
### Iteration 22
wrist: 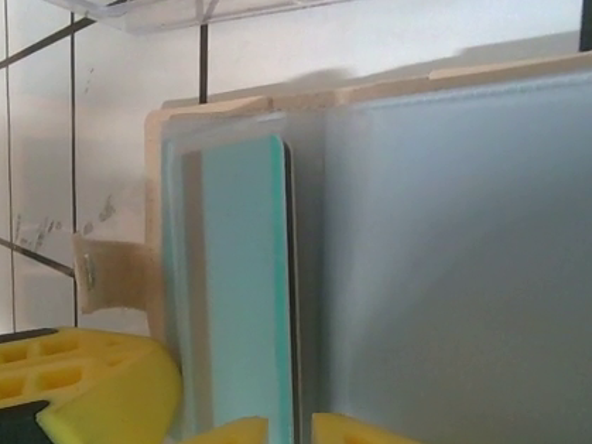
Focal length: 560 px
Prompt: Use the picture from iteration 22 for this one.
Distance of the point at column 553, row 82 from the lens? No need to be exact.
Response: 0.08 m.


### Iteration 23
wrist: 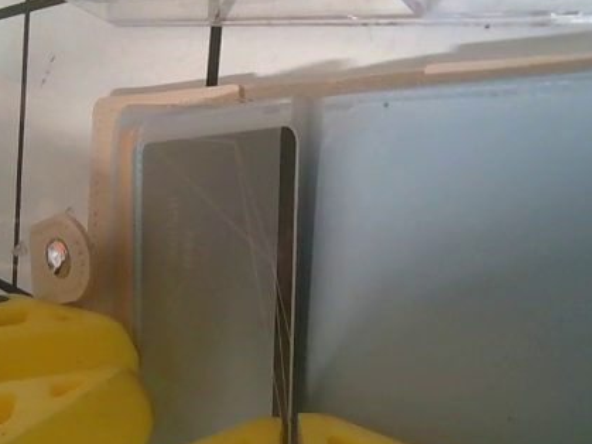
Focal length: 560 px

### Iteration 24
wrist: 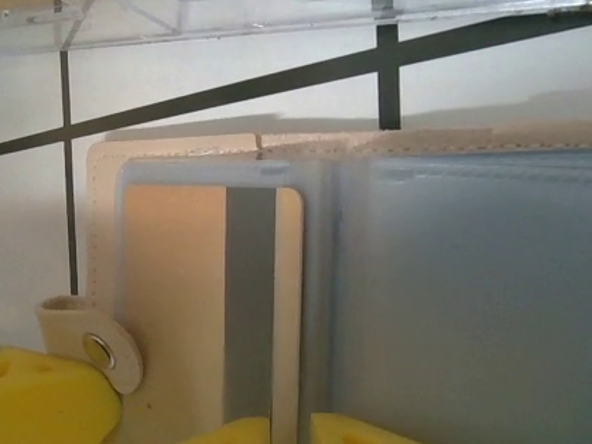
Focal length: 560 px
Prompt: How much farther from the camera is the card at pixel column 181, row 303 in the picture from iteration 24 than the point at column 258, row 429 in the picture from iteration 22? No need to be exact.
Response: 0.04 m.

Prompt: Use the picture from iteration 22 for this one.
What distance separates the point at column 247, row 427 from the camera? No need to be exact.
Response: 0.08 m.

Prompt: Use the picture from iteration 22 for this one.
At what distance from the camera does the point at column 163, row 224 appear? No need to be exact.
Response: 0.16 m.

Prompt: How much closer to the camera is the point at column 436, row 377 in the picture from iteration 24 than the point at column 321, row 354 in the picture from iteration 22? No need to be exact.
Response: 0.03 m.

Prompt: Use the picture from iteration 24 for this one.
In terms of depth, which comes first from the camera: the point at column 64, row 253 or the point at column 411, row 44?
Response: The point at column 411, row 44.

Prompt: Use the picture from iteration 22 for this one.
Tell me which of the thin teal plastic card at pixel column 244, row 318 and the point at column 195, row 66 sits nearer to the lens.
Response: The thin teal plastic card at pixel column 244, row 318.

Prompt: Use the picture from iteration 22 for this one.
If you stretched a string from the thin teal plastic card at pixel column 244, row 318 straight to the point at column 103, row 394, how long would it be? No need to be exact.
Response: 0.04 m.

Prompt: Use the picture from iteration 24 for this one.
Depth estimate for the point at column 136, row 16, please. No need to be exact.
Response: 0.13 m.

